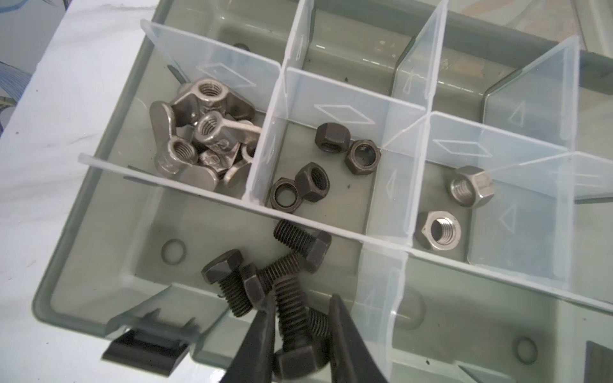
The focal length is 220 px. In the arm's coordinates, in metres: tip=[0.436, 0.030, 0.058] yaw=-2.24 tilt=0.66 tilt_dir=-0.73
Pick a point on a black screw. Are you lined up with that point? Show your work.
Black screw: at (291, 315)
Going straight down, the gripper lands at: (301, 310)
Gap right in the picture ≈ -0.005 m
Gap up in the picture ≈ 0.003 m
Picture right, in the arm's axes = (cos(yaw), sin(yaw)) = (cos(-2.24), sin(-2.24)) = (-0.620, -0.784)
Picture up, in the arm's axes = (-sin(yaw), cos(yaw)) = (0.784, -0.620)
Move = gap right × picture right + gap up × picture up = -0.005 × (-0.620, -0.784) + 0.003 × (0.784, -0.620) = (0.005, 0.002) m
Goal = tip + move = (0.436, 0.030) + (0.005, 0.002) = (0.441, 0.032) m
Length of the move = √(0.005² + 0.002²) = 0.005 m
Lined up (within 0.02 m)? 0.005 < 0.02, so yes
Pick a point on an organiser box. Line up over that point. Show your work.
Organiser box: at (65, 298)
Going straight down, the gripper lands at: (301, 310)
Gap right in the picture ≈ -0.106 m
Gap up in the picture ≈ 0.004 m
Picture right, in the arm's axes = (cos(yaw), sin(yaw)) = (cos(-2.24), sin(-2.24)) = (-0.620, -0.784)
Picture up, in the arm's axes = (-sin(yaw), cos(yaw)) = (0.784, -0.620)
Move = gap right × picture right + gap up × picture up = -0.106 × (-0.620, -0.784) + 0.004 × (0.784, -0.620) = (0.069, 0.081) m
Goal = tip + move = (0.436, 0.030) + (0.069, 0.081) = (0.505, 0.111) m
Length of the move = √(0.069² + 0.081²) = 0.106 m
Lined up to begin with (within 0.02 m)? 0.106 ≥ 0.02, so no
